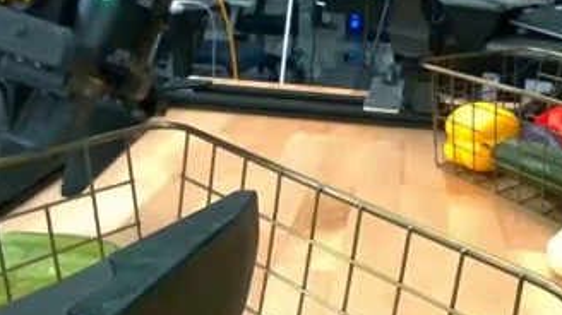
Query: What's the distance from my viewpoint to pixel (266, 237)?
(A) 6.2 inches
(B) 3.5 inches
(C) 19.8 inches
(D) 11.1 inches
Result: C
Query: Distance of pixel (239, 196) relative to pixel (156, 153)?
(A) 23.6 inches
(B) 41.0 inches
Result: A
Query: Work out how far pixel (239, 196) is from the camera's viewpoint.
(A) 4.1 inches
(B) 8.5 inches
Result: A
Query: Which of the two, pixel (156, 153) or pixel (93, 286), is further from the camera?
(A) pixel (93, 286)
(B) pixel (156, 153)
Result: B
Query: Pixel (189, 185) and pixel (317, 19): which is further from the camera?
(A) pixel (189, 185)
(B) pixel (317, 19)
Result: B
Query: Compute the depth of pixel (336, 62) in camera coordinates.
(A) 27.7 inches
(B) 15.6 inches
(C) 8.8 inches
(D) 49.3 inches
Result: D
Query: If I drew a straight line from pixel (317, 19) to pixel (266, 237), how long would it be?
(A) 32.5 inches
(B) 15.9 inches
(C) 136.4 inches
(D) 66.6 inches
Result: A
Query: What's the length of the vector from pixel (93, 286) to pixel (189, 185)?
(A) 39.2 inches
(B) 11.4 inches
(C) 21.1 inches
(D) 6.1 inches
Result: C
